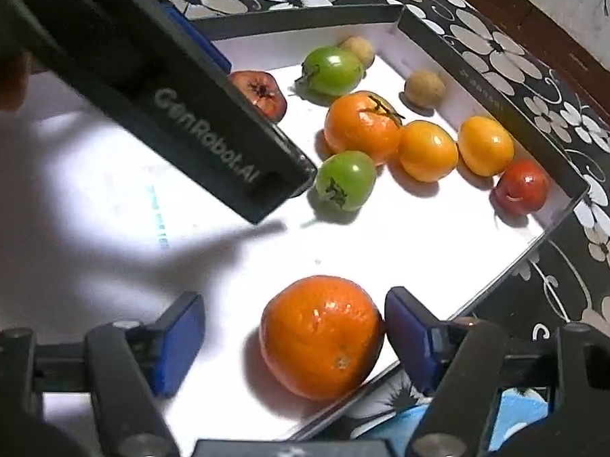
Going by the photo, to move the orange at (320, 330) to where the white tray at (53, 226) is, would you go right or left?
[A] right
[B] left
B
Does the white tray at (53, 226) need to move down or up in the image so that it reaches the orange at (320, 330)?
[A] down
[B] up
A
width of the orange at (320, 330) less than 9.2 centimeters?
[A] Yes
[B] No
A
